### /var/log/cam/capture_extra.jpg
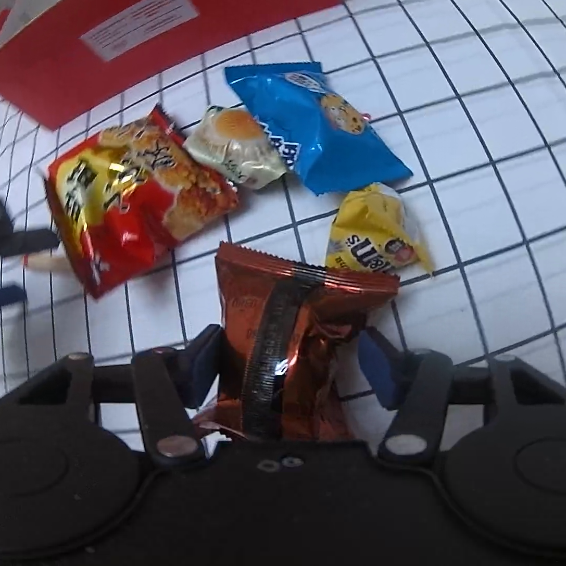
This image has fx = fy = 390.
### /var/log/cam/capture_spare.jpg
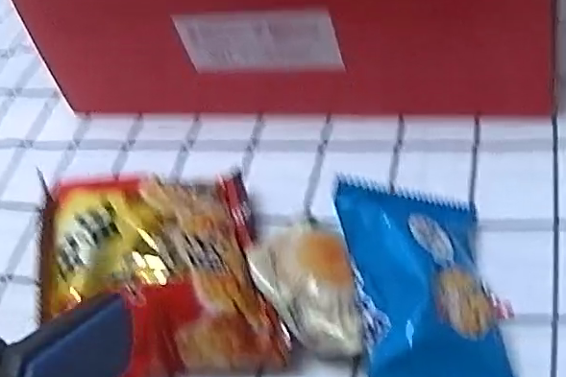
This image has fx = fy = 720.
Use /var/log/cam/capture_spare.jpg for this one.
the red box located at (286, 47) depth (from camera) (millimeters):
343
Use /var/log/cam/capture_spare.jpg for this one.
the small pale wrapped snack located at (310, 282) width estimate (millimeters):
32
